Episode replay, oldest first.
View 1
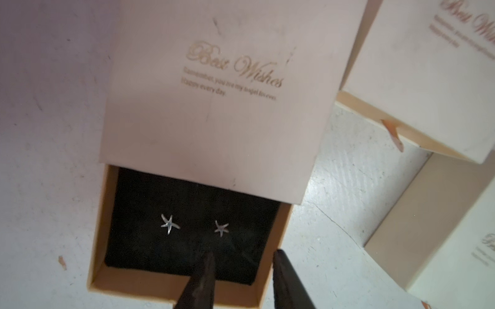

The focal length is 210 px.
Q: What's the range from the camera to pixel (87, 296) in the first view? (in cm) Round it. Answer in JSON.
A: {"result_cm": 13}
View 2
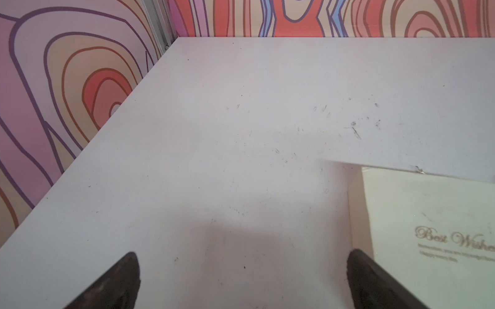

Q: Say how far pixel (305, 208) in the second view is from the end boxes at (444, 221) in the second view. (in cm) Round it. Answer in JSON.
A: {"result_cm": 9}
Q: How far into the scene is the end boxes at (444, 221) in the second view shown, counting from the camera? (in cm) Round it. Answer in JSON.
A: {"result_cm": 13}
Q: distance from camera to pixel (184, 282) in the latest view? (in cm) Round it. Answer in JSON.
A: {"result_cm": 16}
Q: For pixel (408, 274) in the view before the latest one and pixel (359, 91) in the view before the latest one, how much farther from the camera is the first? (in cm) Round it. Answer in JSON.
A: {"result_cm": 4}
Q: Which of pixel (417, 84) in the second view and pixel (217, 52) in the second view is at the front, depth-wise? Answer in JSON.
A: {"result": "pixel (417, 84) in the second view"}
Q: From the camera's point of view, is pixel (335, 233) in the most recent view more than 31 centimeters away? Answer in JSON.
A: {"result": false}
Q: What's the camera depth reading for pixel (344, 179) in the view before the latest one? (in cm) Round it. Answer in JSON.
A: {"result_cm": 14}
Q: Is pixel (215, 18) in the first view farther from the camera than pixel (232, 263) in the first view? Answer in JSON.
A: {"result": false}
